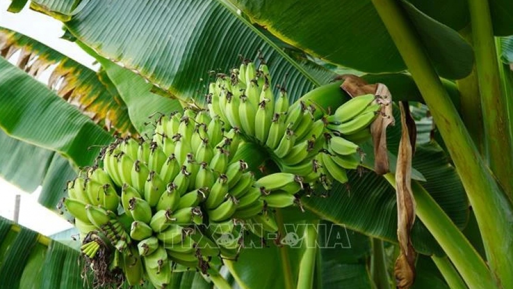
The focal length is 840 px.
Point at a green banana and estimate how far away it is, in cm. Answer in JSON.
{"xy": [354, 124], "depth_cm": 185.9}
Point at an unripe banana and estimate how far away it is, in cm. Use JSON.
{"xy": [351, 108], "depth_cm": 187.6}
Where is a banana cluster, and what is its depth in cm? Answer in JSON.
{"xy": [294, 124], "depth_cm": 182.7}
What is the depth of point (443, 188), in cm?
259.5
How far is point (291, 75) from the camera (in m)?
2.507
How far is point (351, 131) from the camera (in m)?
1.858
